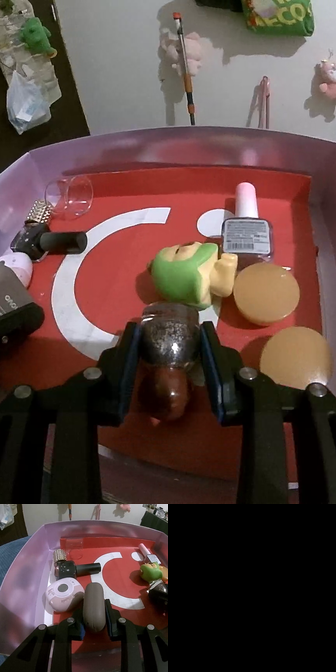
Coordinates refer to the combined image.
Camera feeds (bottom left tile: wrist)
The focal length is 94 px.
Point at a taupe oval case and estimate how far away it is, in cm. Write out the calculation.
Position in the image: (94, 609)
Edges: (82, 608), (104, 607)
Span in pixels = √((104 - 82)² + (608 - 607)²) = 22 px
Real span ≈ 2.0 cm
Distance = focal length × real span / span in pixels = 94 × 2.0 / 22 = 8.5 cm
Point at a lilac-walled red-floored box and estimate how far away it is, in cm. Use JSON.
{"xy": [24, 566], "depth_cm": 10.4}
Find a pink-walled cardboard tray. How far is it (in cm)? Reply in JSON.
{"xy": [20, 575], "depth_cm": 9.2}
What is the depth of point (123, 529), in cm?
19.2
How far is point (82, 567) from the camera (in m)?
0.152
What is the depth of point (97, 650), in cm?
8.8
